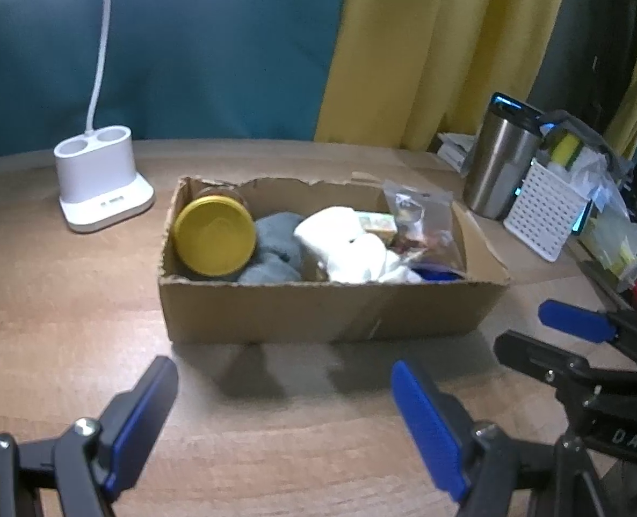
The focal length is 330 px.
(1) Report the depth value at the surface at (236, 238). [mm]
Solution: The depth is 220 millimetres.
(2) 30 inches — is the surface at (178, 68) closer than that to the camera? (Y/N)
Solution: Y
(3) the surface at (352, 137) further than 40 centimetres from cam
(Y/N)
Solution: Y
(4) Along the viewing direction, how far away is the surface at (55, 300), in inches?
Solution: About 8.1 inches from the camera.
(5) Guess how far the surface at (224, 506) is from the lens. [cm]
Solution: 13.8 centimetres, roughly.
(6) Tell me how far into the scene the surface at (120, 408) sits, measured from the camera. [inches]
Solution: About 2.8 inches.
